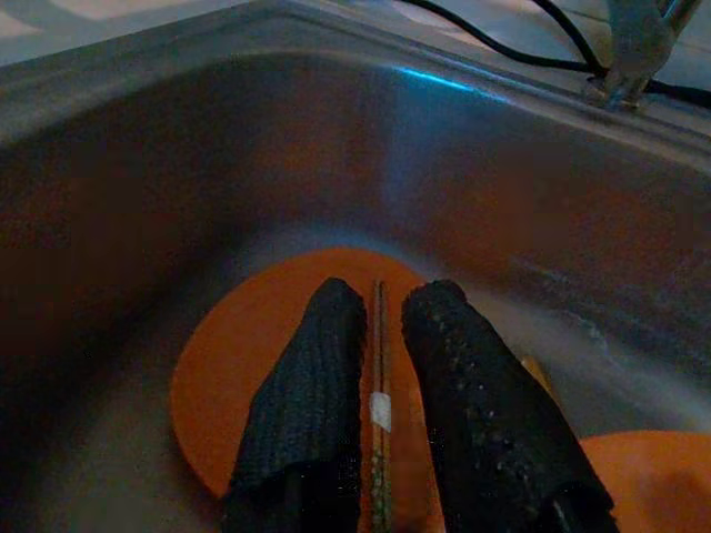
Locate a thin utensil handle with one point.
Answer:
(378,368)

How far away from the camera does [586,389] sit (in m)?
0.341

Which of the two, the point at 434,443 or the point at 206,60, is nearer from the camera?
the point at 434,443

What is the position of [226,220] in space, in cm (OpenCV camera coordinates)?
(-8.9, -3.0, 30.2)

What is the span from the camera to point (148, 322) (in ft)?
0.854

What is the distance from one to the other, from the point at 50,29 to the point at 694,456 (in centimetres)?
45.1

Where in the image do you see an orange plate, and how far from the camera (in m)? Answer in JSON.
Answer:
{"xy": [239, 360], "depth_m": 0.272}

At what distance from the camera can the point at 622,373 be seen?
34.1 cm

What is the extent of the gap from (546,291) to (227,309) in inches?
9.70

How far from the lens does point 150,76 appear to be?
212 mm

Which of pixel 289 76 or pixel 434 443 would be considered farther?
pixel 289 76

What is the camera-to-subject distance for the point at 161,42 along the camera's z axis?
238 millimetres

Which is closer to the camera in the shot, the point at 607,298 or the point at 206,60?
the point at 206,60

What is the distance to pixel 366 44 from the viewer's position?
0.990ft

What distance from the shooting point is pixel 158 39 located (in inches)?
9.39

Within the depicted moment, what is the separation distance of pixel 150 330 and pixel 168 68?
5.75 inches

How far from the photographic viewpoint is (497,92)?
0.290 meters

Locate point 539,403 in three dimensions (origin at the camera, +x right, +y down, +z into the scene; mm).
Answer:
(26, 20, 63)

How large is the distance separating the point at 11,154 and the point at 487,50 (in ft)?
1.018
